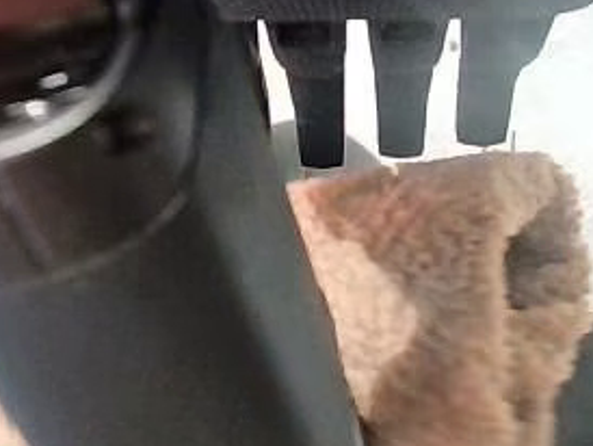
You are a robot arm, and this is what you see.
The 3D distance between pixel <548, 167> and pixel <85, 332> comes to 9 cm.
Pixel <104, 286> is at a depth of 7 cm.
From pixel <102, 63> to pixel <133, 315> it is 3 cm.
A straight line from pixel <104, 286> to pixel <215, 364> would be 2 cm long.
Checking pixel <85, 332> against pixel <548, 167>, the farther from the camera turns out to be pixel <548, 167>.
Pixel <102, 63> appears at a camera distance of 6 cm.
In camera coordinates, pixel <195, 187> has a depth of 7 cm.
